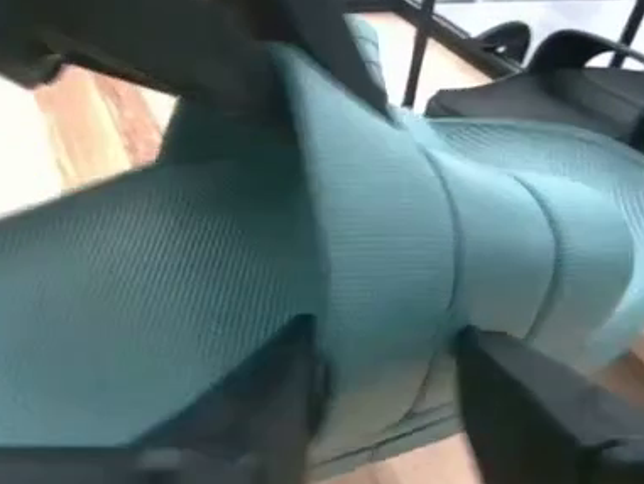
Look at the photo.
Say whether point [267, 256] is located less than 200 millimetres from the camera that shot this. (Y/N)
Y
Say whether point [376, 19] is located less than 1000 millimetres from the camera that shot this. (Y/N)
Y
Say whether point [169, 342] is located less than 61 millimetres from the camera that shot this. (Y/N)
N
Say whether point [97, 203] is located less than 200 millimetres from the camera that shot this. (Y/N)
Y
